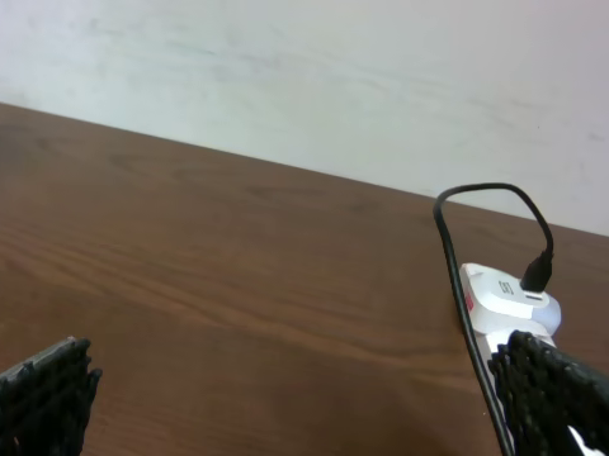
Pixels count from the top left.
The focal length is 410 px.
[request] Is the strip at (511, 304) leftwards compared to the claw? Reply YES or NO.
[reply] NO.
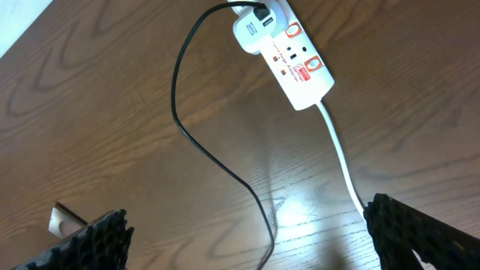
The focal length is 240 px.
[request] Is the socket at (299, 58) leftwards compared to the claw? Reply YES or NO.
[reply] NO.
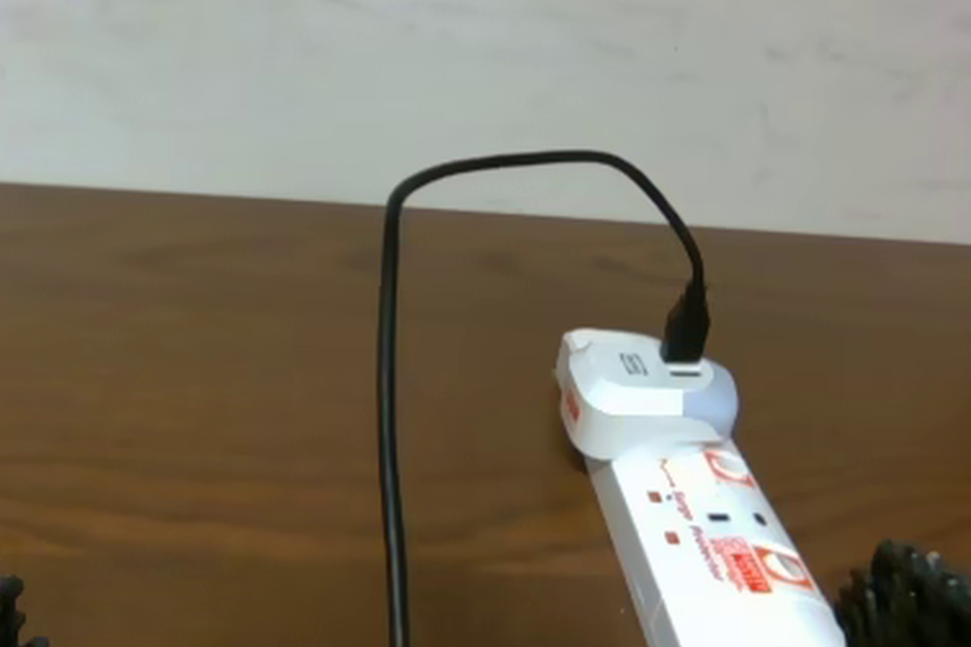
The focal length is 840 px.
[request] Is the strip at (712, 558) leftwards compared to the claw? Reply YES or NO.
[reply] NO.
